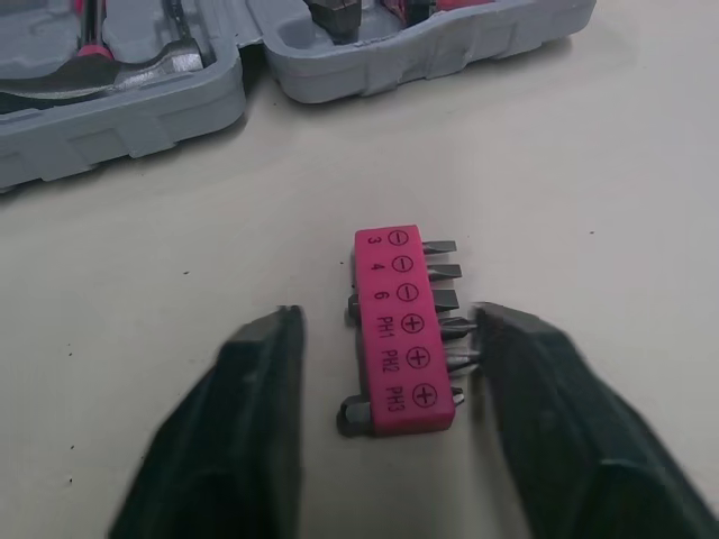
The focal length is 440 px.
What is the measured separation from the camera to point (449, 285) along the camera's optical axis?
4.25 inches

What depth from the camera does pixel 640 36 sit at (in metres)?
0.170

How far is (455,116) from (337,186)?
0.161 feet

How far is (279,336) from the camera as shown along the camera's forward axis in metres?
0.094

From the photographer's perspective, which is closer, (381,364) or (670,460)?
(670,460)

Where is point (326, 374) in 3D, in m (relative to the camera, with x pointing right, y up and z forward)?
(-0.007, -0.023, 0.098)

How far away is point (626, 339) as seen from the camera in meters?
0.098

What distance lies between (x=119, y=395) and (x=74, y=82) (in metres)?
0.096

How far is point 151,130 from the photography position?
129 millimetres

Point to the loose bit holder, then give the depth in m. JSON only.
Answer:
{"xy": [402, 337], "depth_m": 0.091}

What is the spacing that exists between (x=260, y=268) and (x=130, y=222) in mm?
44

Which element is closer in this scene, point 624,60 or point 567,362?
point 567,362

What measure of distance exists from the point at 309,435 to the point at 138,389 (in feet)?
0.133

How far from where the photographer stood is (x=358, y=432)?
0.293ft

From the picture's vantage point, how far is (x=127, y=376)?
0.331 ft

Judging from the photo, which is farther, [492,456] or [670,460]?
[492,456]

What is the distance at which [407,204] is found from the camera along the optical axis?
0.126 meters

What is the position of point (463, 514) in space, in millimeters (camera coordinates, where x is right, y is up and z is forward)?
(19, -46, 82)
